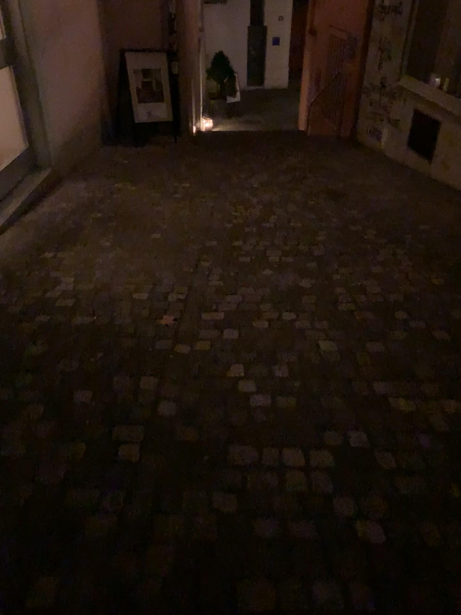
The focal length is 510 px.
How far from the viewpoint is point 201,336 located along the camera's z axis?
249cm

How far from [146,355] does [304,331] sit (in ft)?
2.57

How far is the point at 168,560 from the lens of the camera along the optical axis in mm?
1404

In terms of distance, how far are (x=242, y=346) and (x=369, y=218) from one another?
2.20 m

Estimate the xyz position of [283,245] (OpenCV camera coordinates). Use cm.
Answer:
(38, -40, 362)

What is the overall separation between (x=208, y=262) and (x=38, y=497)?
2.03m

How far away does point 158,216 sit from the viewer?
4176mm

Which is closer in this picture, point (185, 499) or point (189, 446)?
point (185, 499)

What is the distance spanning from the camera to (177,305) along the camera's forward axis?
2785 millimetres

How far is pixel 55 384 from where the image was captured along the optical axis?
2.06m

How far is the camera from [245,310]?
2.73 metres

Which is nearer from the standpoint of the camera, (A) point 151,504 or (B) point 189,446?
(A) point 151,504

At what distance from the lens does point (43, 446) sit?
5.77ft

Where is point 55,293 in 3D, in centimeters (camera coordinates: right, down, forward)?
(-99, -4, 289)

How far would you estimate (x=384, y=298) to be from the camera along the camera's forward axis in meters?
2.85

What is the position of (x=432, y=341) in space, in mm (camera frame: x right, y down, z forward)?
(963, 191, 2414)

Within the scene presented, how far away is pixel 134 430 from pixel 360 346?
44.8 inches

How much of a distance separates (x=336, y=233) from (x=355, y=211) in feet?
1.84

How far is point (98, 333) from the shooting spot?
2.48m

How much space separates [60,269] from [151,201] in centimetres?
151
